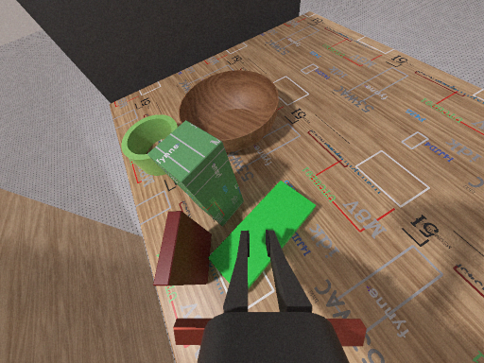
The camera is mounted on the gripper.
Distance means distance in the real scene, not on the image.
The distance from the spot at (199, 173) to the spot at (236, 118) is 223 millimeters.
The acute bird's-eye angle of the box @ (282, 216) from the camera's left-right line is 46°.
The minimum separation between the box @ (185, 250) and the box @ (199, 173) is 17 millimeters.
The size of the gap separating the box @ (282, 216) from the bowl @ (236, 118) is 69 millimeters.
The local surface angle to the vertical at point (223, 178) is 0°.
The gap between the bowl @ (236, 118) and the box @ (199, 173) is 36 millimeters.
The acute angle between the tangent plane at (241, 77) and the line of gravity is 4°.
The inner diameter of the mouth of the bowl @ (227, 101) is 155 millimeters.
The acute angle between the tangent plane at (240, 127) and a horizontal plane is 0°.
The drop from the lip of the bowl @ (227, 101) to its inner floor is 56 millimeters.
